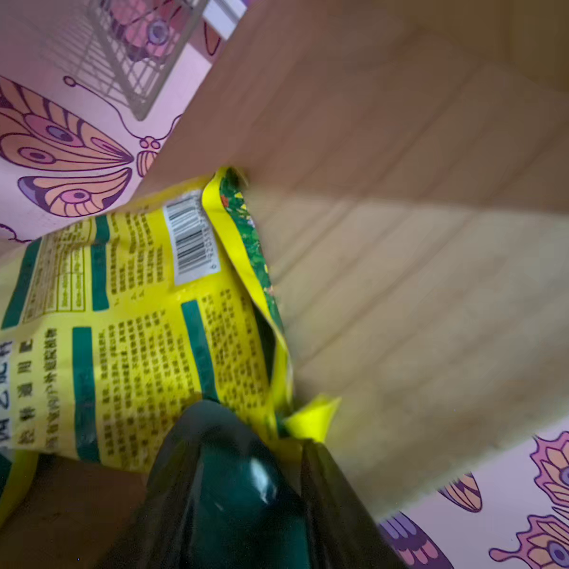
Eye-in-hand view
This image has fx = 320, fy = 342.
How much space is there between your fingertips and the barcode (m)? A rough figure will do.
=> 0.07 m
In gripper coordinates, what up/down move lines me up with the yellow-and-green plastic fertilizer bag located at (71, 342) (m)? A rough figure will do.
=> 0.02 m up
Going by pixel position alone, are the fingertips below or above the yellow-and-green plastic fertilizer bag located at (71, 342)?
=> below
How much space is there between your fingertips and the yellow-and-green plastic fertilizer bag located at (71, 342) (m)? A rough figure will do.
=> 0.07 m
